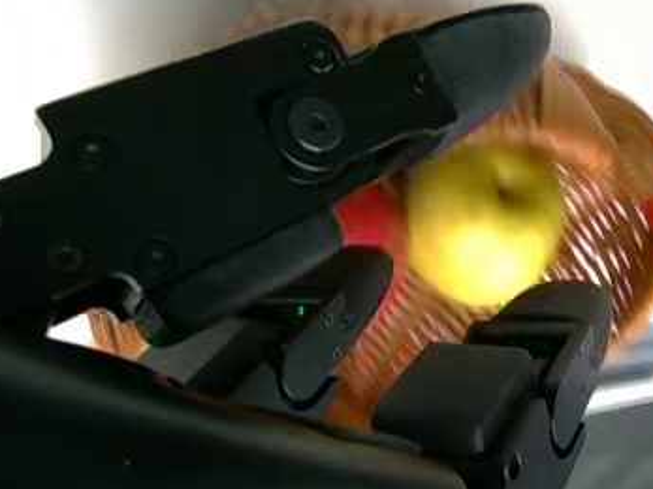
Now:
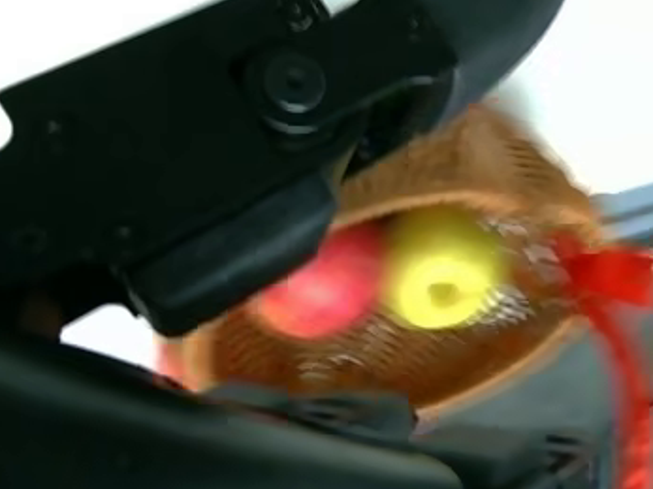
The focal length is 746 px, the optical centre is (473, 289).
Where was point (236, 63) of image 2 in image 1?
on the gripper
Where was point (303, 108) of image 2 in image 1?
on the gripper
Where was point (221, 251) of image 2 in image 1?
on the gripper
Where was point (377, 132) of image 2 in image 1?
on the gripper
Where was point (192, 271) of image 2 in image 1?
on the gripper
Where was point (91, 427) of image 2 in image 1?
on the gripper
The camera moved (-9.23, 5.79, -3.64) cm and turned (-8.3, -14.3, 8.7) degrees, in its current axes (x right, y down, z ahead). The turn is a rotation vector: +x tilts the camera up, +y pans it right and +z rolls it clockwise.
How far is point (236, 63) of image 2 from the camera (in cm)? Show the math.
In image 1: it moves with the camera, so can't triangulate
Depth ≈ 7.8 cm
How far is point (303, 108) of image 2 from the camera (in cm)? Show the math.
In image 1: it moves with the camera, so can't triangulate
Depth ≈ 7.8 cm
